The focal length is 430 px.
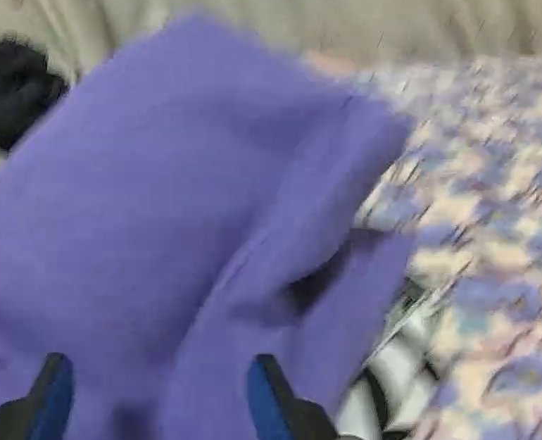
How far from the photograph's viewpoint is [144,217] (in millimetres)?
180

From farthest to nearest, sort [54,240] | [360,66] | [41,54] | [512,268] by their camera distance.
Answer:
[360,66] → [41,54] → [512,268] → [54,240]

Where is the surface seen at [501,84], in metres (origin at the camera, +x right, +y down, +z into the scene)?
(0.392, -0.220, 0.615)

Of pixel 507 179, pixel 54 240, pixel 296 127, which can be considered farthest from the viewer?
pixel 507 179

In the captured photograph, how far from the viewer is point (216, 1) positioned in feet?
2.978

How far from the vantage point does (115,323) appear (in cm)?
14.2

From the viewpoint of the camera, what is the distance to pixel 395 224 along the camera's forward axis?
432 millimetres

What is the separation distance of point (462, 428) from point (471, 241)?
183 millimetres

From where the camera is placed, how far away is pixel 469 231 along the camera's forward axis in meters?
0.397

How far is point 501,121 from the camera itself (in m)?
0.532

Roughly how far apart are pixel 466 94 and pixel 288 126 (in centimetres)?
55.1

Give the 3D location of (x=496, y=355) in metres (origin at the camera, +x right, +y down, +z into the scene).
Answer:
(0.182, 0.097, 0.292)

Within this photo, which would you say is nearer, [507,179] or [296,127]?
[296,127]

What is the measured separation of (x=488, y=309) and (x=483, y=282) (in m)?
0.029

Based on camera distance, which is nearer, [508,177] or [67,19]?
[508,177]

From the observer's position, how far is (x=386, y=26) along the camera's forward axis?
88.2 cm

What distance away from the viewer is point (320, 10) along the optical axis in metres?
0.895

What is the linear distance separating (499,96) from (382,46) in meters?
0.391

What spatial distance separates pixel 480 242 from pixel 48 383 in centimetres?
39.3

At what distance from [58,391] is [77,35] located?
1045 millimetres

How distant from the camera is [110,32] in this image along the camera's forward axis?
3.049 feet

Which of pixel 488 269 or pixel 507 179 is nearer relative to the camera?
pixel 488 269

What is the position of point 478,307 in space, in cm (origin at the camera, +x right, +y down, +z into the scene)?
(17.9, 6.8, 33.1)
